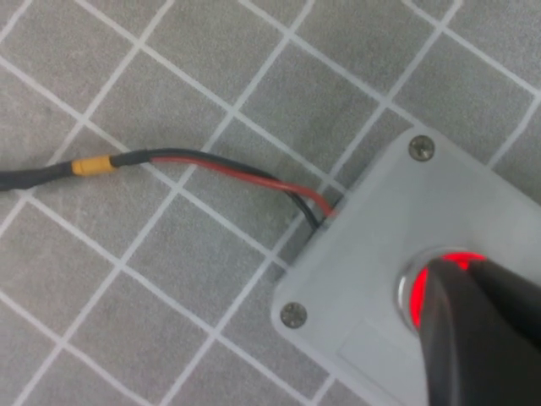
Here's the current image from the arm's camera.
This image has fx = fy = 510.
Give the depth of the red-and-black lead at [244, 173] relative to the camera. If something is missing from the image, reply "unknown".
21.3 centimeters
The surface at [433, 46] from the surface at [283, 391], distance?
15.7 centimeters
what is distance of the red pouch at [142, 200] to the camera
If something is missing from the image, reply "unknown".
unknown
